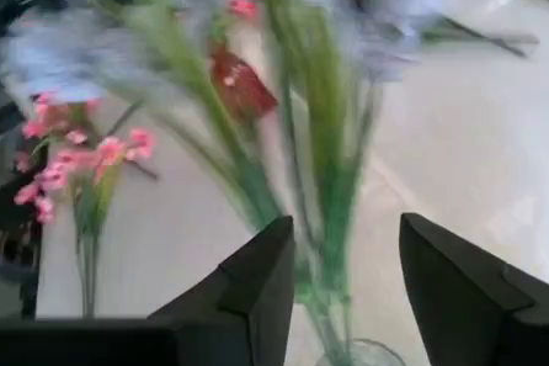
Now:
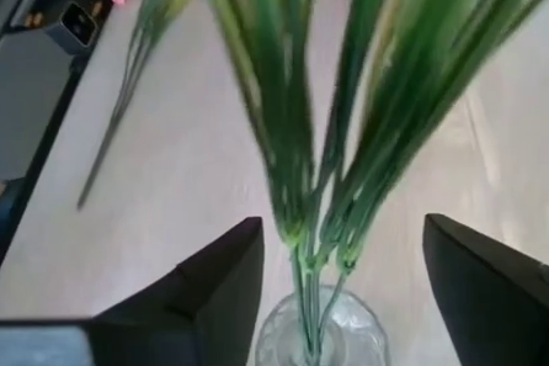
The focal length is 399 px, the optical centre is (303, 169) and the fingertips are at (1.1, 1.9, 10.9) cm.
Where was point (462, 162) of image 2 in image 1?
[394, 216]
